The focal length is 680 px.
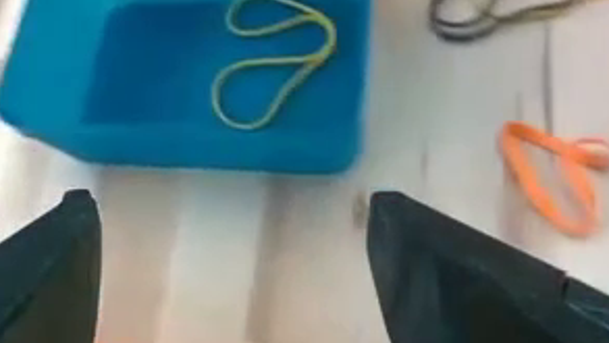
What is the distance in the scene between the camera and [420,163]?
34.4 centimetres

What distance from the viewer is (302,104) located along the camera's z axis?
14.31 inches

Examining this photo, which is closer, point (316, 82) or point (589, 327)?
point (589, 327)

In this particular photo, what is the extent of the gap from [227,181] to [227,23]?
9.6 centimetres

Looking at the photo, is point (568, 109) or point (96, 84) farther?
point (96, 84)

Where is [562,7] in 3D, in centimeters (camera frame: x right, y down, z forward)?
(12.7, -8.4, 36.0)

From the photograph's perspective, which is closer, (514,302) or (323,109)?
(514,302)

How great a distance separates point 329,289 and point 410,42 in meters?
0.137

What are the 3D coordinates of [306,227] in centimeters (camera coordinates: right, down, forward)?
(-0.1, 2.7, 34.2)

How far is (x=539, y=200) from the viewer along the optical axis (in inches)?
12.90

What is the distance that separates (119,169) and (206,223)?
6.3 cm

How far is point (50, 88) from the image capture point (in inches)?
14.22

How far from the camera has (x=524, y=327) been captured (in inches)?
2.89

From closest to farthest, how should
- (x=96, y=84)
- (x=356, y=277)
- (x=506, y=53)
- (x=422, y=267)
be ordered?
(x=422, y=267), (x=356, y=277), (x=506, y=53), (x=96, y=84)

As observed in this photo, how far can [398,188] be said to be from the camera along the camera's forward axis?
341mm

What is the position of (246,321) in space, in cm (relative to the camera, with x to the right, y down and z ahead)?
(-2.9, 7.1, 33.0)

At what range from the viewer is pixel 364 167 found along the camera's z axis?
0.348 metres

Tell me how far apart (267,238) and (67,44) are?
0.163m

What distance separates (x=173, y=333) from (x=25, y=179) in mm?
131

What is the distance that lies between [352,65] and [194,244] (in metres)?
0.126

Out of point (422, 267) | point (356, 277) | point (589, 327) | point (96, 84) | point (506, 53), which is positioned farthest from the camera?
point (96, 84)

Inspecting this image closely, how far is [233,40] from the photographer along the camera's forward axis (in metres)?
0.385

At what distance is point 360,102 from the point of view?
0.301 meters
